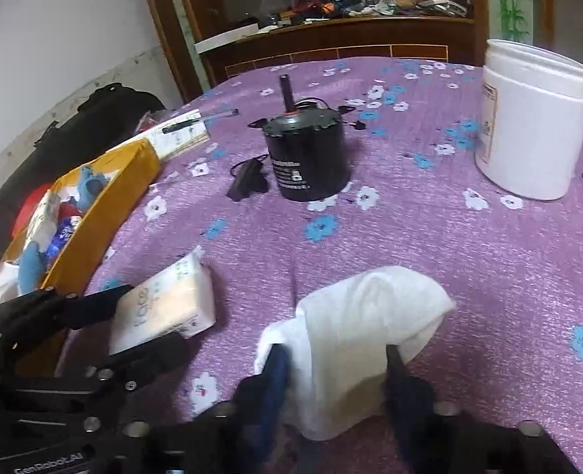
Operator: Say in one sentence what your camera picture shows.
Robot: A table with a purple flowered cover holds a crumpled white tissue or cloth, a small printed pack, a black cylindrical motor-like object, a white tub and a yellow box of items, with black gripper parts in the foreground.
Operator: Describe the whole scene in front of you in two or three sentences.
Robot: Black gripper parts reach in at the bottom of the view, over a table covered in purple cloth with white and blue flowers. A crumpled white tissue or cloth lies near the gripper, with a small printed pack and a yellow box of assorted items to the left, and a black cylinder with a shaft and a white tub farther back. Behind the table are a black bag and a wooden piece of furniture with small things on top.
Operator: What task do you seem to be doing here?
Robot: I seem to be handling a crumpled white tissue or cloth on a table.
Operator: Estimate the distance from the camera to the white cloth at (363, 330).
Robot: About 11.6 centimetres.
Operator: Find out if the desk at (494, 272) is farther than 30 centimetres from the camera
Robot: No.
